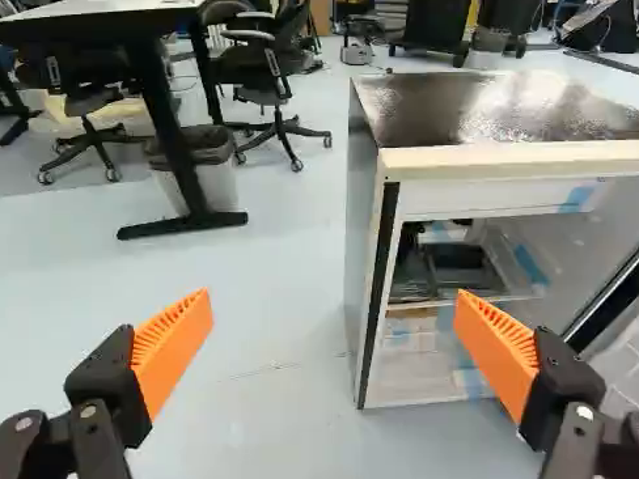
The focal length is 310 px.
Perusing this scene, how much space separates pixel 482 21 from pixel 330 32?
2.14m

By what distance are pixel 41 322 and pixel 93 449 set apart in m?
1.40

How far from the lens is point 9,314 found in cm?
117.1

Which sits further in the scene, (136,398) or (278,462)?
(278,462)

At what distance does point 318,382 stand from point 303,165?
1.27 metres

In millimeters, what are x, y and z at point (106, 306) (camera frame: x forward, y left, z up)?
(1185, 773, -245)

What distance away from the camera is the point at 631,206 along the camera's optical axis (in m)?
0.48

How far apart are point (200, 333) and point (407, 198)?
315 millimetres

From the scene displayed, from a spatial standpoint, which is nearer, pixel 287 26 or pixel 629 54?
pixel 287 26

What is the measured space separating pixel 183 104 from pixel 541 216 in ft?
9.56

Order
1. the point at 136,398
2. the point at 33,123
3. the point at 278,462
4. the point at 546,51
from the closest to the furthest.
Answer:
the point at 136,398
the point at 278,462
the point at 33,123
the point at 546,51

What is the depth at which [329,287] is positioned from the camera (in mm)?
1214

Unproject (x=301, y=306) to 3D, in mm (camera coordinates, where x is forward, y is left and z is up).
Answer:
(1153, 62, -245)

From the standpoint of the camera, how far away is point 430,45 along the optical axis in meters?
3.62

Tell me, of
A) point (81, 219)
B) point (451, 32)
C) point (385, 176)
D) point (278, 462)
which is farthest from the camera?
point (451, 32)

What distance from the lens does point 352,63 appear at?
3.66 m

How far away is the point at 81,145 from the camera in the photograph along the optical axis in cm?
187.9

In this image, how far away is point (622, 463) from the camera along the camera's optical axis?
3.79 inches

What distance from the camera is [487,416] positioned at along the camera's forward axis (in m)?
0.88

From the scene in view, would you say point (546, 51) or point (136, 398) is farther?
point (546, 51)

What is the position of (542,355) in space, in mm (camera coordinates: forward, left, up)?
(119, -87, -45)

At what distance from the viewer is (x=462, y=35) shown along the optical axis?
3459 millimetres

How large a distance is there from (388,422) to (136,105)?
2629 mm
